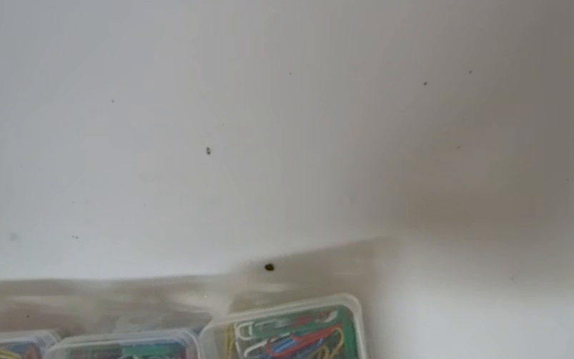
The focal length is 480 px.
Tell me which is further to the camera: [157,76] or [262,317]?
[157,76]

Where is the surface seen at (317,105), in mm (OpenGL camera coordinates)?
(12, 23, -168)

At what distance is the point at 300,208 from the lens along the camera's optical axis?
0.554 ft

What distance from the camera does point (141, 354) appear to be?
16.2 cm

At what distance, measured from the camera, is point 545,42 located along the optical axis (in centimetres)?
14.9

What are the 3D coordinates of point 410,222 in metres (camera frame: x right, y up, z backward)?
(0.043, -0.014, -0.159)

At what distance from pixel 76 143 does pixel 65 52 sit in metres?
0.031

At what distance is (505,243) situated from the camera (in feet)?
0.494

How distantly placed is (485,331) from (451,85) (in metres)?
0.078

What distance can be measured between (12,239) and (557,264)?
200 mm

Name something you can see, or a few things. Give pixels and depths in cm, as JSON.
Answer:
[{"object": "storage box", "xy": [319, 66], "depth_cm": 16.9}]

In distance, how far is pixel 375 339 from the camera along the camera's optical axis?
0.528ft

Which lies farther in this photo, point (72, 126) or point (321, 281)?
point (72, 126)

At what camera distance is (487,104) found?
6.05 inches

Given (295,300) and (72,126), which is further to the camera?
(72,126)

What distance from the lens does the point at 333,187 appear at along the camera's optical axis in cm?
16.6

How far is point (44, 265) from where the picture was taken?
195mm

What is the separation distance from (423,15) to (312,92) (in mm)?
44
